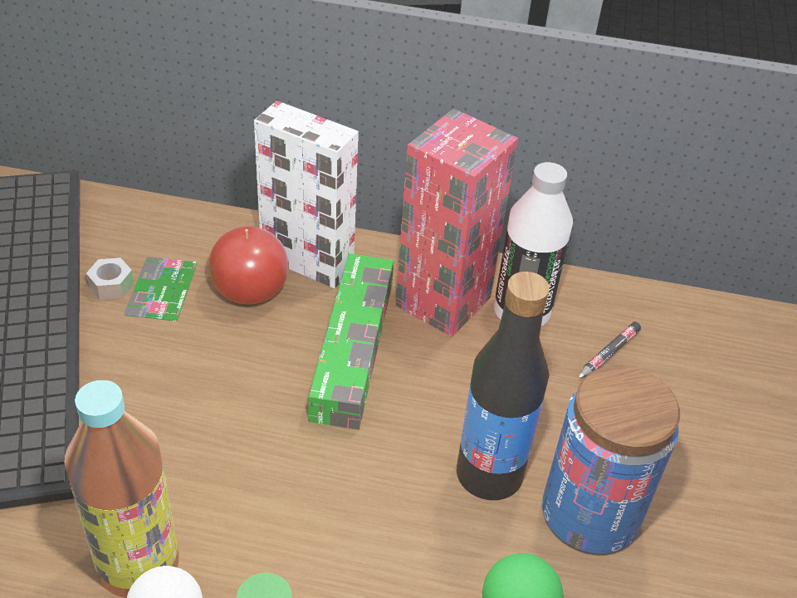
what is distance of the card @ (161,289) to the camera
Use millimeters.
1032

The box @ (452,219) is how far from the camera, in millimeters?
911

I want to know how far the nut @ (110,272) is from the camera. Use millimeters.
1034

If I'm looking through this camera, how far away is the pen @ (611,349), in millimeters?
996

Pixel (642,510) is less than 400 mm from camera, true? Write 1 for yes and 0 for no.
0

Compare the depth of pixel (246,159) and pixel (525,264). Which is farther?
pixel (246,159)

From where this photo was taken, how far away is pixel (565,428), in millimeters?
785

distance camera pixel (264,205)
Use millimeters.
1019

